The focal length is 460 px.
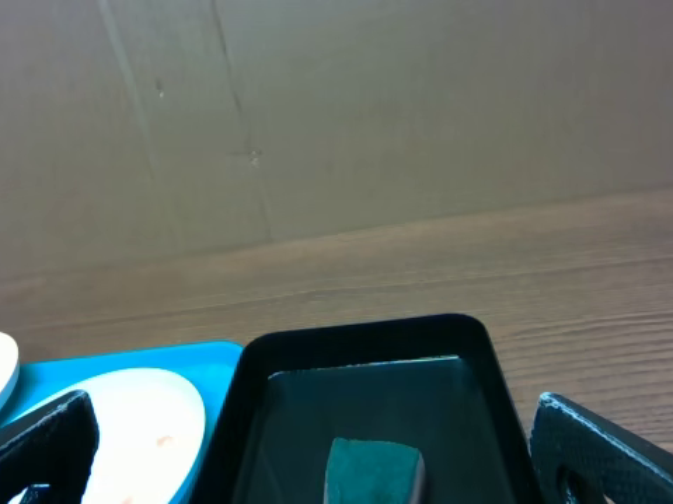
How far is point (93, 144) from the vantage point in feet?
1.981

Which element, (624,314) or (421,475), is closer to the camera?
(421,475)

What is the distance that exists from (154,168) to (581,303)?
53.1cm

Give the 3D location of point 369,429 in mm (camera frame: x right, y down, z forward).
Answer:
(22, 122, 316)

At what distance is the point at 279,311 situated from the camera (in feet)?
1.571

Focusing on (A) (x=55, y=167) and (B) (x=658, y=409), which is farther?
(A) (x=55, y=167)

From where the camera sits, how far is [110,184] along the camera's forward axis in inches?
24.70

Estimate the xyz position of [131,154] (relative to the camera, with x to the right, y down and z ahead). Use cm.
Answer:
(-28.2, -13.4, 60.7)

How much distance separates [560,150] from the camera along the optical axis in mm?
569

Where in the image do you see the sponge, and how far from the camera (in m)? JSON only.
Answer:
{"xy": [373, 469], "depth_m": 0.258}

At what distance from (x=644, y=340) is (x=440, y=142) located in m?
0.319

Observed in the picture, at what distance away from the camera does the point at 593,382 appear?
1.054 feet

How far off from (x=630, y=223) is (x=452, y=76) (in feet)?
0.838

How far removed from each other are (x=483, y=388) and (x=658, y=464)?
0.271 m

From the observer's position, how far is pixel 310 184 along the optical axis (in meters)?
0.607

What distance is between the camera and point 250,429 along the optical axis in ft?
1.085

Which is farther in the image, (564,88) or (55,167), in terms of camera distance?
(55,167)

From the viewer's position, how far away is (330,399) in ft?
1.134
